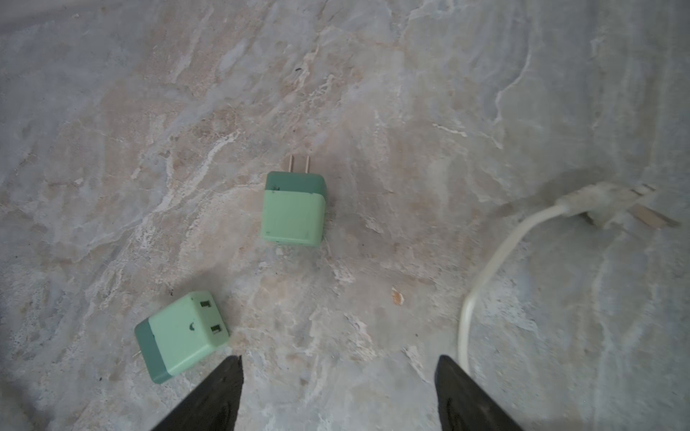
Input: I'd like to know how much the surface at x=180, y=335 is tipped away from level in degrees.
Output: 4 deg.
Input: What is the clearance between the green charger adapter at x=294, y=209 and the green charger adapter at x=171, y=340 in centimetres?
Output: 5.7 centimetres.
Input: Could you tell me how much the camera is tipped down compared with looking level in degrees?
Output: 77 deg.
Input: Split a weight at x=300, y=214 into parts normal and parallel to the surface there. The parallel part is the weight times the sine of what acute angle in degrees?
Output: 4 deg.
